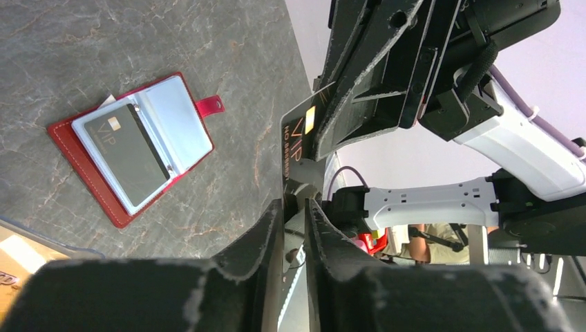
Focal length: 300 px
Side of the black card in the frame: left.
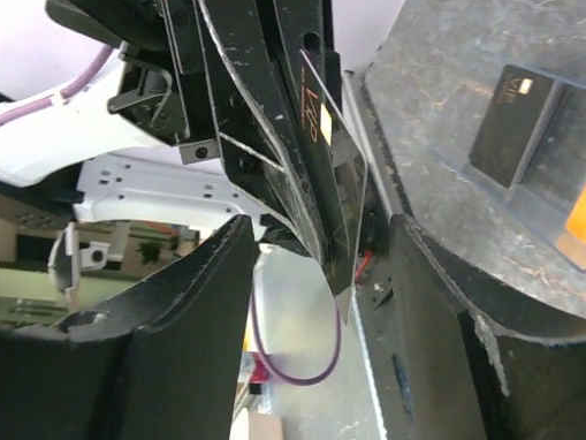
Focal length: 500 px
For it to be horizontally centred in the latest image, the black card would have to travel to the left.
